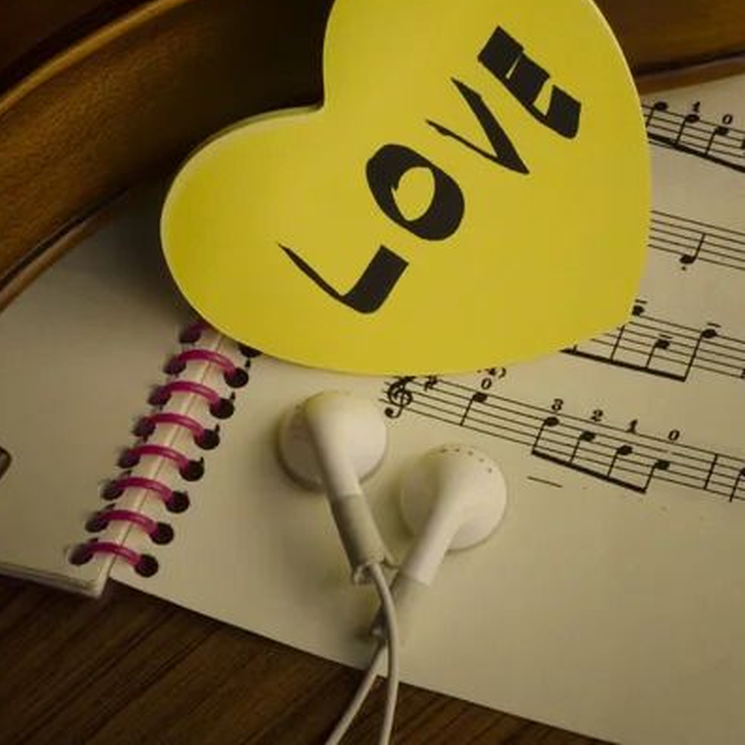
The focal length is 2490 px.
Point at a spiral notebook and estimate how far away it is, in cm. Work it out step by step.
Pixel: (91, 418)
Edges: (19, 576), (158, 196)
Apparent size = √((158 − 19)² + (576 − 196)²) = 405 px
Actual size ≈ 6.6 cm
Depth = focal length × actual size ÷ apparent size = 2490 × 6.6 ÷ 405 = 40.6 cm
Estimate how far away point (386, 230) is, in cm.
39.3
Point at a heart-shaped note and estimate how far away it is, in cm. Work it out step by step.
Pixel: (429, 175)
Edges: (222, 330), (614, 40)
Apparent size = √((614 − 222)² + (330 − 40)²) = 488 px
Actual size ≈ 7.7 cm
Depth = focal length × actual size ÷ apparent size = 2490 × 7.7 ÷ 488 = 39.3 cm
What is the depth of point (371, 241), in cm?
39.3
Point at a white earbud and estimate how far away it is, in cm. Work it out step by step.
Pixel: (339, 465)
Edges: (318, 394), (367, 578)
Apparent size = √((367 − 318)² + (578 − 394)²) = 190 px
Actual size ≈ 3.0 cm
Depth = focal length × actual size ÷ apparent size = 2490 × 3.0 ÷ 190 = 39.3 cm
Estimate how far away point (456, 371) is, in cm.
40.2
